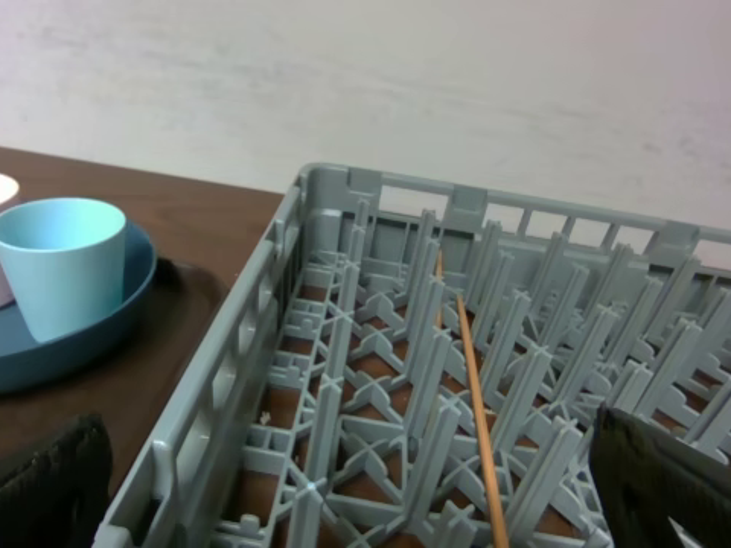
**The cups seen at 57,261 vs the surface at 628,408: is the first one nearer the camera? Yes or no?**
Yes.

**Work out how far the surface at 730,227 is from the camera's viewpoint.**
~0.591 metres.

**Which has the larger depth value, the surface at 252,326 or the surface at 186,390?**
The surface at 252,326.

